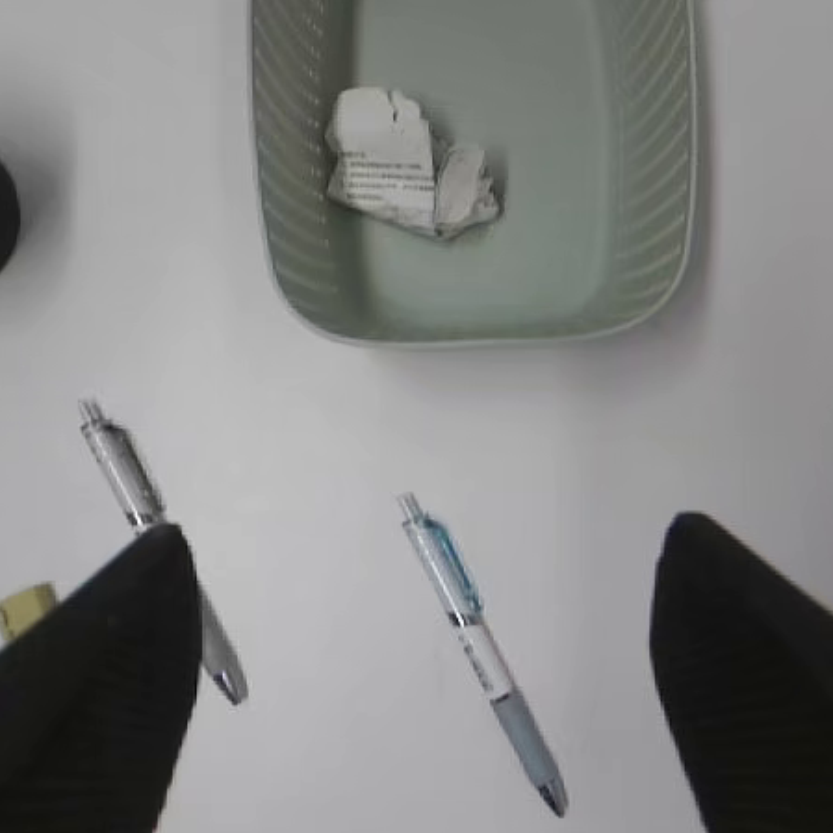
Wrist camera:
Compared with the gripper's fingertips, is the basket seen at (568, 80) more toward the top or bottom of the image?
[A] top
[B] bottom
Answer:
A
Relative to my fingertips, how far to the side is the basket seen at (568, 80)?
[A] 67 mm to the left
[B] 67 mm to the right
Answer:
B
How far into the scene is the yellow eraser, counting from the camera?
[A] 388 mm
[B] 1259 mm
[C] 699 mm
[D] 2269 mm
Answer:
A
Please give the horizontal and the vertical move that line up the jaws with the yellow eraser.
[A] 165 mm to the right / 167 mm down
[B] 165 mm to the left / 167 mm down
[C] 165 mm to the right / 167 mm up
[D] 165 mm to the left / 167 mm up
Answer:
B
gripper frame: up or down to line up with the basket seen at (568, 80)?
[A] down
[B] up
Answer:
B
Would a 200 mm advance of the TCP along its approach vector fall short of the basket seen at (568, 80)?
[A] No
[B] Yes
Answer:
B
